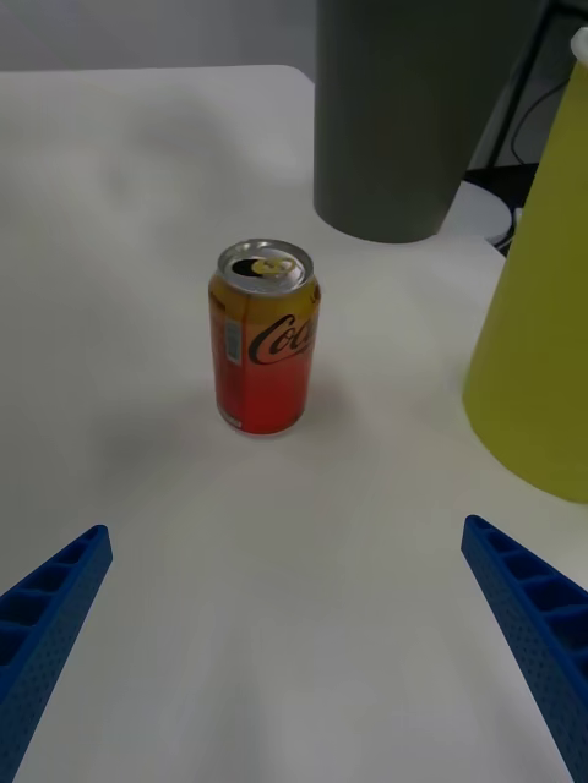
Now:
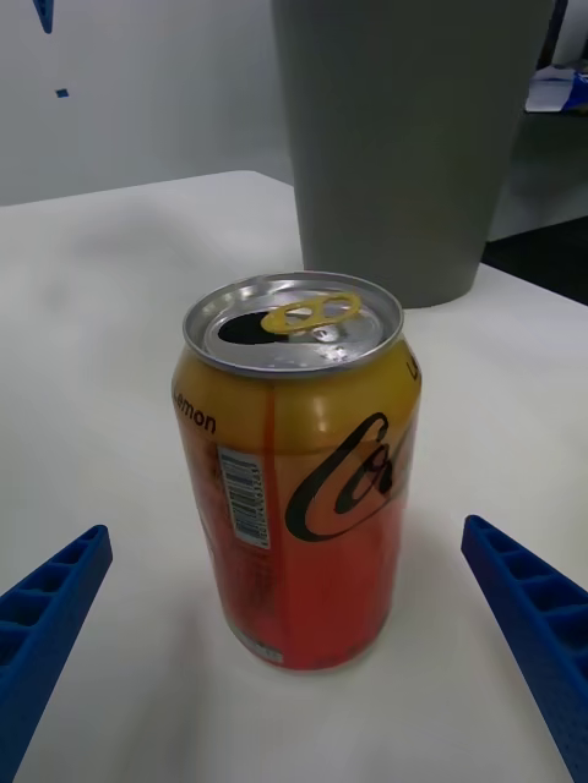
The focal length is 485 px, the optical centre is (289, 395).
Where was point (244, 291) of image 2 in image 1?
[246, 246]
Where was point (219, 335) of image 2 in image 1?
[232, 268]
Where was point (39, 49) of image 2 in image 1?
out of view
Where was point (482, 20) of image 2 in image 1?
[459, 44]
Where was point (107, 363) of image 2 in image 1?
[157, 247]
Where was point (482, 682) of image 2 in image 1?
[335, 454]
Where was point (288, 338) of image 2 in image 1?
[262, 276]
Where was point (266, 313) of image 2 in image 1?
[254, 261]
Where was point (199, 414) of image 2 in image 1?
[219, 302]
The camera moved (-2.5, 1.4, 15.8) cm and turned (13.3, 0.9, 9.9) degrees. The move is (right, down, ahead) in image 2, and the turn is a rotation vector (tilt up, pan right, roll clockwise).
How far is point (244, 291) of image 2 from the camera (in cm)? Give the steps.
Match in image 1: (246, 246)
Lens distortion: small
Without the rotation = (246, 246) rotated by (-13.3, -0.9, -9.9) degrees = (226, 372)
Parallax in y = 372 - 291 = 81 px
Pixels from centre = 372 - 395 = -23 px
Depth = (focal length · move down - pixels from centre · move ahead) / parallax = (485 · 1.4 - (-23) · 15.8) / 81 = (679 - (-363.4)) / 81 = 1042.4 / 81 = 12.9 cm
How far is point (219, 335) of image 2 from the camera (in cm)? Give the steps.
Match in image 1: (232, 268)
Lens distortion: small
Without the rotation = (232, 268) rotated by (-13.3, -0.9, -9.9) degrees = (215, 395)
Parallax in y = 395 - 335 = 60 px
Pixels from centre = 395 - 395 = 0 px
Depth = (focal length · move down - pixels from centre · move ahead) / parallax = (485 · 1.4 - 0 · 15.8) / 60 = (679 - 0) / 60 = 679 / 60 = 11.3 cm
